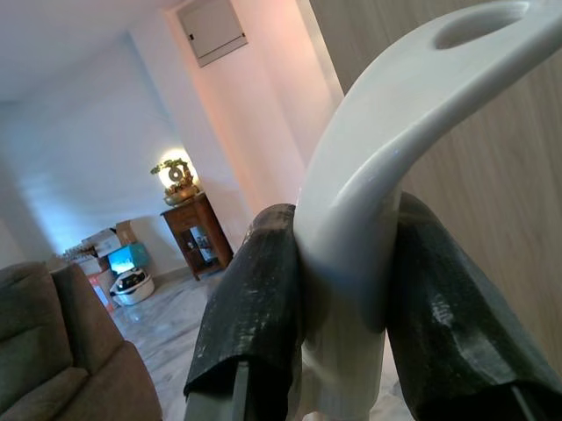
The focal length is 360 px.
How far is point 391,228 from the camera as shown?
0.06 m

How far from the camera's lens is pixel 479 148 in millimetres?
838

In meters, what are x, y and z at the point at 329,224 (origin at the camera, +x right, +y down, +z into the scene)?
(0.009, 0.003, 0.063)

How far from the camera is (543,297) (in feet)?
2.99

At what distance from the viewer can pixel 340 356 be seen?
0.276ft

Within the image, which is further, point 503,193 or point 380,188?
point 503,193

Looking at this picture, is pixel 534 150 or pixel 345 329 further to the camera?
pixel 534 150

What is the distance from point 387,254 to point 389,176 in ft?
0.05

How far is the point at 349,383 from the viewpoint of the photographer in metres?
0.09

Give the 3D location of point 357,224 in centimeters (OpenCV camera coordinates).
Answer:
(1.3, 0.3, 6.1)

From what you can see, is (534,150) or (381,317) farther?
(534,150)

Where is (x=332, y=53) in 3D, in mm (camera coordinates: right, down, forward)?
(128, -371, 863)

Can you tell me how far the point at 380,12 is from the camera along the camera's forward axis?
815mm

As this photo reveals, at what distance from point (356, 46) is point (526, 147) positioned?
1.507ft

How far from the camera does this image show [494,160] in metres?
0.84

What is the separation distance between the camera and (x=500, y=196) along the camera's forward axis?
0.86m

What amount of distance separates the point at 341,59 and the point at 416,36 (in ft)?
2.83

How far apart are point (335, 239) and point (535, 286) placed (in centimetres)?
108.1

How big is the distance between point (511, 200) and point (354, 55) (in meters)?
0.52

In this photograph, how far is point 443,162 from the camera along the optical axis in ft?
2.83

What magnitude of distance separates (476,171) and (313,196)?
92.1cm
